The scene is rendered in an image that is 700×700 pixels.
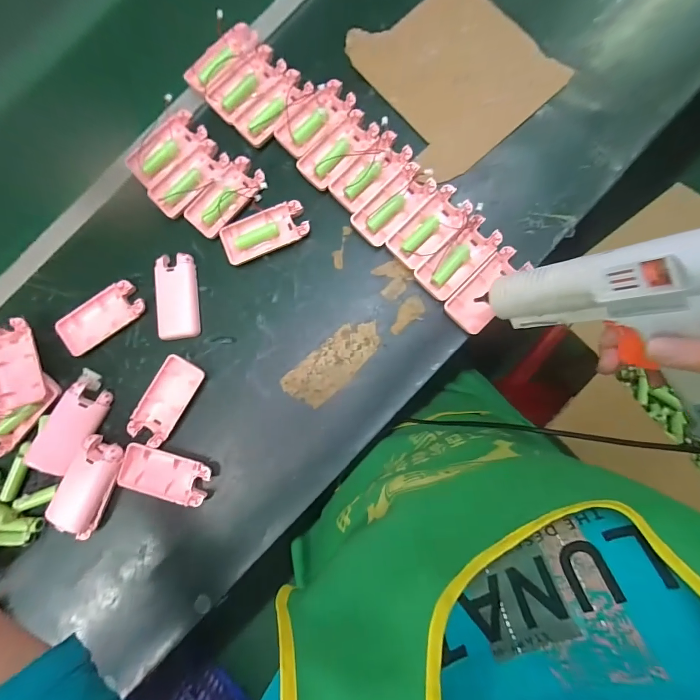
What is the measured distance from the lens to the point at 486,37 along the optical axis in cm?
42.4

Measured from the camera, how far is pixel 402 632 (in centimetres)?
19.5

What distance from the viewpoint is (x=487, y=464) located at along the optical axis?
0.293 meters

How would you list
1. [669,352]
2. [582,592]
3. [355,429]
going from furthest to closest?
[355,429]
[669,352]
[582,592]

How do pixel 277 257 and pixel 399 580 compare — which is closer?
pixel 399 580

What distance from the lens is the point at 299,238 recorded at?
41.2 centimetres

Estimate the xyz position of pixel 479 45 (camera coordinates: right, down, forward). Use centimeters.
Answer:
(14.8, -35.0, 42.6)

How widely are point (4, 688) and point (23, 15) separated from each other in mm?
698

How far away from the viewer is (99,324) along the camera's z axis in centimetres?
41.2

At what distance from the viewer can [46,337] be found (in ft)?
1.428

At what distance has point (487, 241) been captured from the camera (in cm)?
40.1

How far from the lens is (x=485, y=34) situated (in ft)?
1.392

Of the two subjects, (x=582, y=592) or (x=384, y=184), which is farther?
(x=384, y=184)

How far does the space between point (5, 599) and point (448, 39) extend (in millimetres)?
798

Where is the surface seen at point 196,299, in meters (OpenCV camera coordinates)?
(-0.172, -0.057, 0.416)

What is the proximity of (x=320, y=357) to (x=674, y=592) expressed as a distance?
1.033 feet

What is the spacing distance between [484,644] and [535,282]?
25.1 cm

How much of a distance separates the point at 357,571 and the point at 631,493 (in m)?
0.182

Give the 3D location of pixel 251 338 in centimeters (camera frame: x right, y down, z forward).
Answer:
(-10.9, -1.3, 41.1)

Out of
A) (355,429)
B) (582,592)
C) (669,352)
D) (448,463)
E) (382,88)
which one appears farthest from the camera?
(382,88)

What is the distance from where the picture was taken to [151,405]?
40.5 centimetres

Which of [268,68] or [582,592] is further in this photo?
[268,68]

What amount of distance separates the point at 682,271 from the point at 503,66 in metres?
0.333
